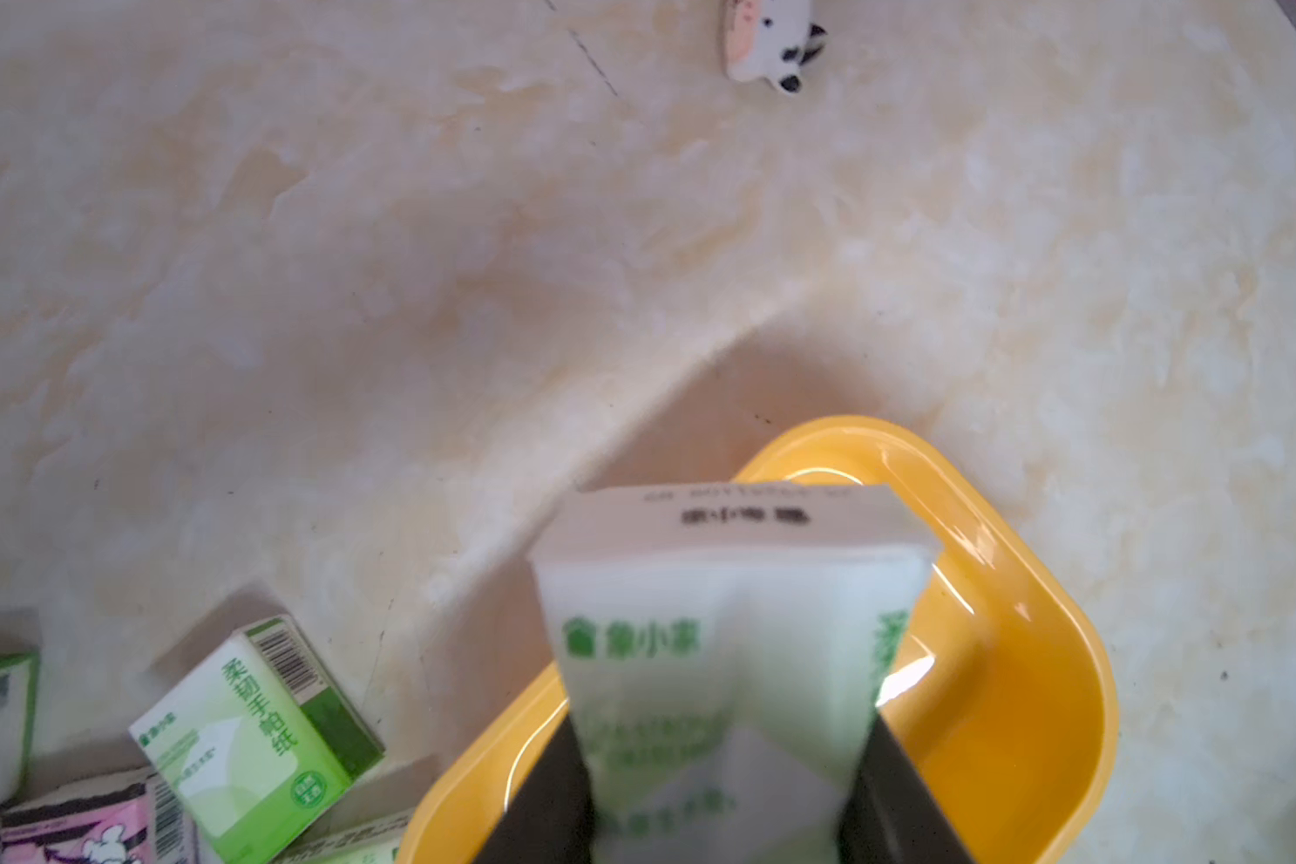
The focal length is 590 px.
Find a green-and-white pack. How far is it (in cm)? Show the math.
Pixel: (257, 740)
Endpoints: (200, 663), (314, 820)
Apparent span = √((314 - 200)² + (820 - 663)²) = 194 px
True span ≈ 7.2 cm
Distance from the camera = focal length × true span / apparent span = 590 × 7.2 / 194 = 21.9 cm
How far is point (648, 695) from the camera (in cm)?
6.5
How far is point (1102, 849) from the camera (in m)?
0.26
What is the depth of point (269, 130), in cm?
28.1
